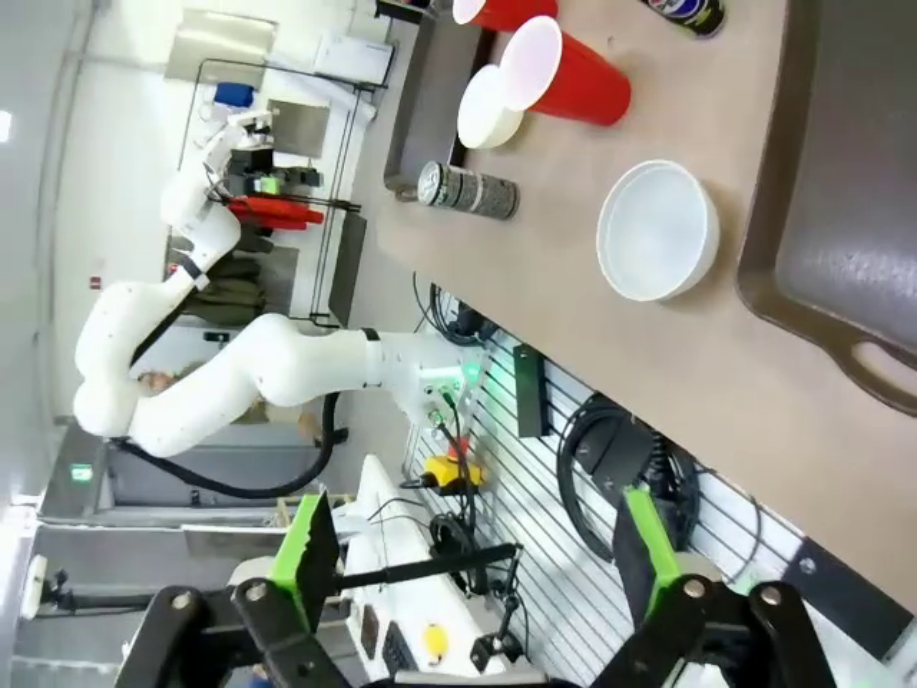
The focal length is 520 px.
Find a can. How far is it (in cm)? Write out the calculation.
Position in the image: (450, 187)
Endpoints: (418, 181), (518, 200)
Size in pixels = sqrt((518 - 418)**2 + (200 - 181)**2) = 102 px
True size ~ 12.5 cm
Distance = focal length * true size / size in pixels = 520 * 12.5 / 102 = 63.7 cm
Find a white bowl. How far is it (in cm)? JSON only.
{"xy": [656, 240], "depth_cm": 42.9}
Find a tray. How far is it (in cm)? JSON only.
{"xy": [828, 251], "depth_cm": 28.8}
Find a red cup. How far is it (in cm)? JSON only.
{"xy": [559, 78], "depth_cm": 39.9}
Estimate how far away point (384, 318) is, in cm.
351.3
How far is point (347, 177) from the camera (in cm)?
385.4
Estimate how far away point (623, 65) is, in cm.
46.0
